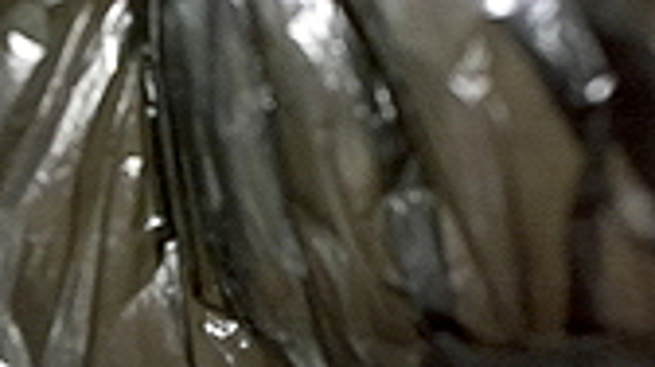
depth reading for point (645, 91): 10.2cm
